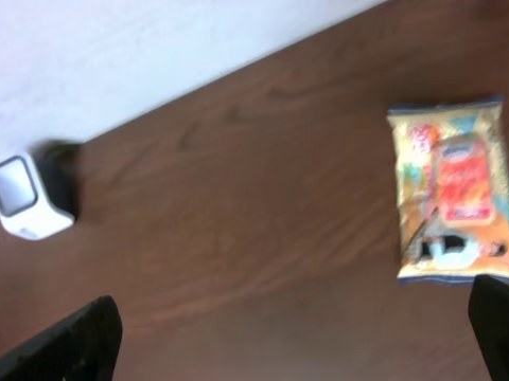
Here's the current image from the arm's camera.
Q: Relative to the gripper, how far over to the left or right is the packet near (461, 243)?
A: 18.5cm to the right
Q: How far ahead of the fingertips, in the direction they point, is the packet near (461, 243)?
A: Roughly 23.1cm
